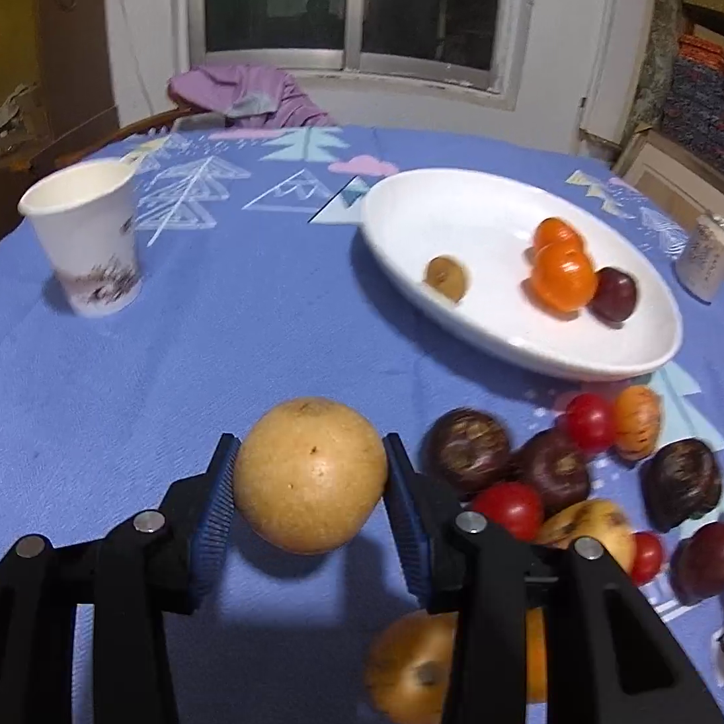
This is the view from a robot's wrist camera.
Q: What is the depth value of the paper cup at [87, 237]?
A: 7.7 in.
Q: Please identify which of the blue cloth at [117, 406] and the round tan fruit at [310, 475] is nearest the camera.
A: The round tan fruit.
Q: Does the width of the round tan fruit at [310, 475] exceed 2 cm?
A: Yep.
